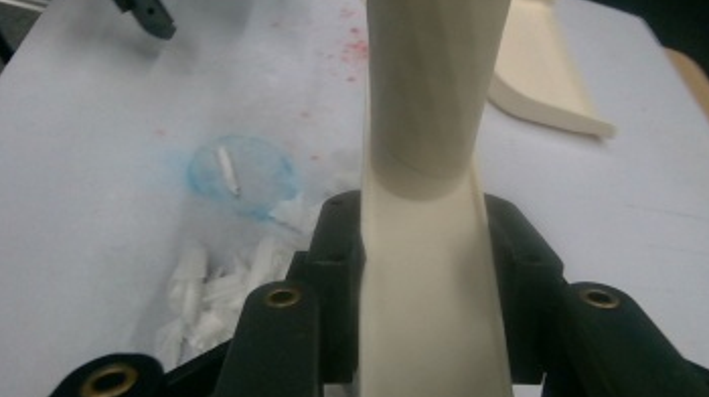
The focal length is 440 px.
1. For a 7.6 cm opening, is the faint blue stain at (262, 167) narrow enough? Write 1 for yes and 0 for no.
1
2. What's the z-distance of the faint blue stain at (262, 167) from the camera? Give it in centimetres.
20.4 cm.
